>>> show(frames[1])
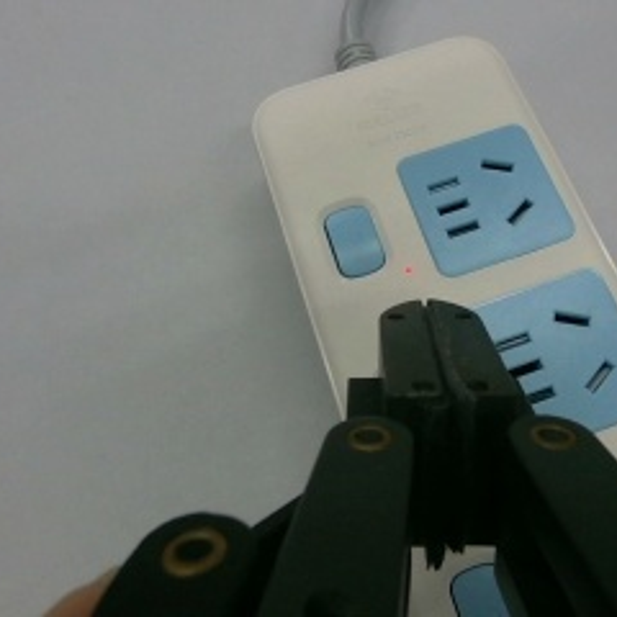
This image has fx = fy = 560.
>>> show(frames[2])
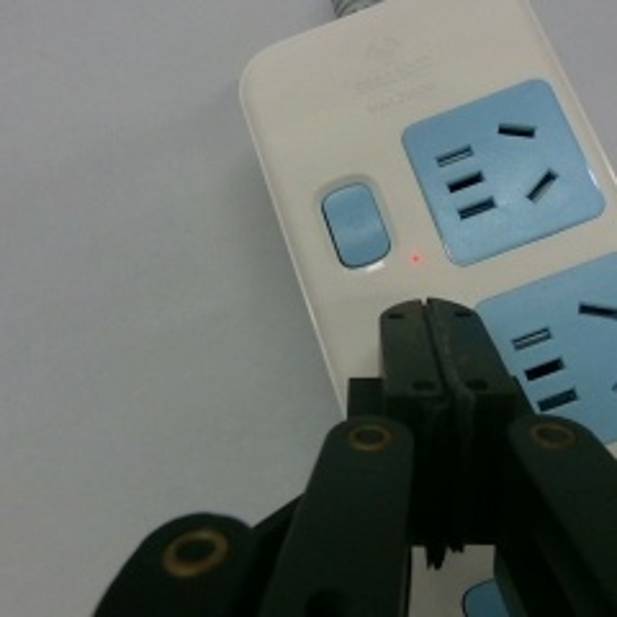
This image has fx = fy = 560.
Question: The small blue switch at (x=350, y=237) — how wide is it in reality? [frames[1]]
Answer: Probably around 1.1 cm.

